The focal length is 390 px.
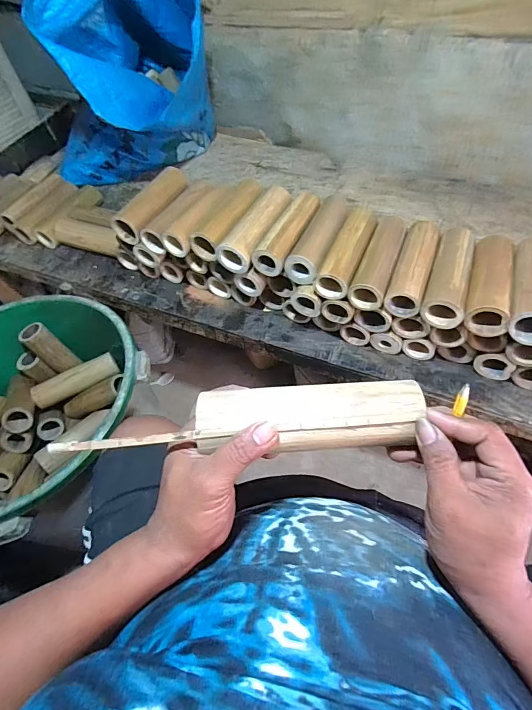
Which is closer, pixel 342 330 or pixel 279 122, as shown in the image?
pixel 342 330

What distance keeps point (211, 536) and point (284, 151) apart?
108.3 cm

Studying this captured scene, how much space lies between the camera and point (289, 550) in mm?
311

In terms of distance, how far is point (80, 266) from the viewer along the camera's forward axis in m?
0.867

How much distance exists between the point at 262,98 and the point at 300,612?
3.898ft

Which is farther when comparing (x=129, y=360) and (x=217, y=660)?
(x=129, y=360)

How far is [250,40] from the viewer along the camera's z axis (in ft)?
3.203

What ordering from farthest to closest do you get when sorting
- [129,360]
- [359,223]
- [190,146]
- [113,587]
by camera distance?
[190,146] > [129,360] > [359,223] > [113,587]

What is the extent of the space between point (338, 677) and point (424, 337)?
46.9cm

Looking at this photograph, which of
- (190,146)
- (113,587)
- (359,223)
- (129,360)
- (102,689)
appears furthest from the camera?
(190,146)

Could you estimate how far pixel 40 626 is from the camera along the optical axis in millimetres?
286

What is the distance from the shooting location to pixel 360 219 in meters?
0.638

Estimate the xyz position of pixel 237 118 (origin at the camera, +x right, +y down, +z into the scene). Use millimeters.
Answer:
(-83, -699, 1126)

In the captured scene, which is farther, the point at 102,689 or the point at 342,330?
the point at 342,330

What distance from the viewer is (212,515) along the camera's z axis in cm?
28.5

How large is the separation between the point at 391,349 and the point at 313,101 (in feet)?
2.498

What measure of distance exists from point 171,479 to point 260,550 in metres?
0.093

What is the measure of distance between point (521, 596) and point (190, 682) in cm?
21.8

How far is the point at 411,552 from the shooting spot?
31.8 cm

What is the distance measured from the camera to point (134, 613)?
0.310 meters

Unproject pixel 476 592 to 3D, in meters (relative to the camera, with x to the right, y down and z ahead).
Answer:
(0.142, 0.159, 0.265)

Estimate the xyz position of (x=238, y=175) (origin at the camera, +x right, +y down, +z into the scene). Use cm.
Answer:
(-7.3, -48.8, 103.9)

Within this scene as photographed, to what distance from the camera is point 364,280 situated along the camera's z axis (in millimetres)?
560
